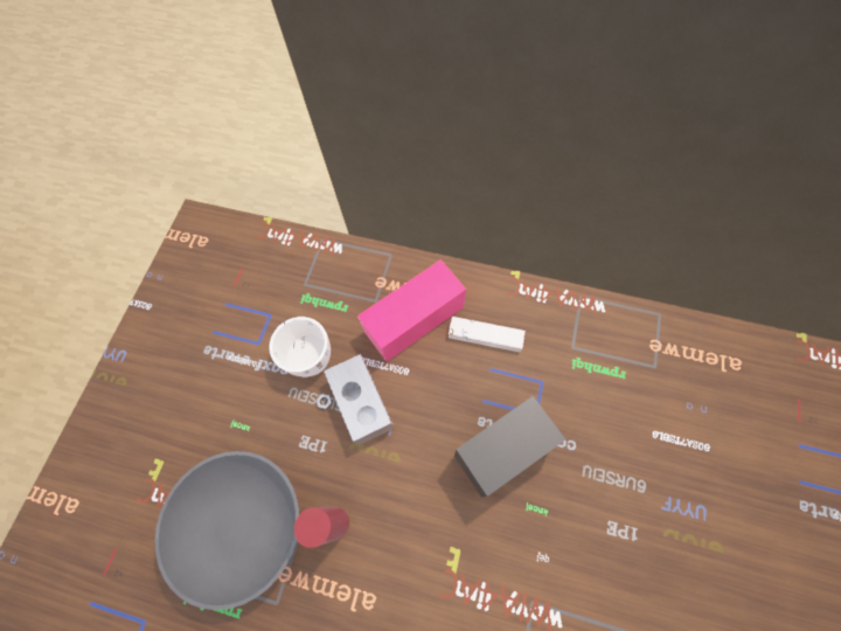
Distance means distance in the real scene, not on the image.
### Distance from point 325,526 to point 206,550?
15 cm

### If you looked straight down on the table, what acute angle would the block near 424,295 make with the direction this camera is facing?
59°

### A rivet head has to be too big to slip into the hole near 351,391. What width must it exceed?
2 cm

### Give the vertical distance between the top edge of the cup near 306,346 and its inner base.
4 cm

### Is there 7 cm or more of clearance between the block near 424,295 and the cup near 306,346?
no

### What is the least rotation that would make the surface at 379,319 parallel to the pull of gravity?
90°

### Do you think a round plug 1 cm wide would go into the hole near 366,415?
yes

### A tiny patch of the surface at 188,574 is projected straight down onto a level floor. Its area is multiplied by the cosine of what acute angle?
55°

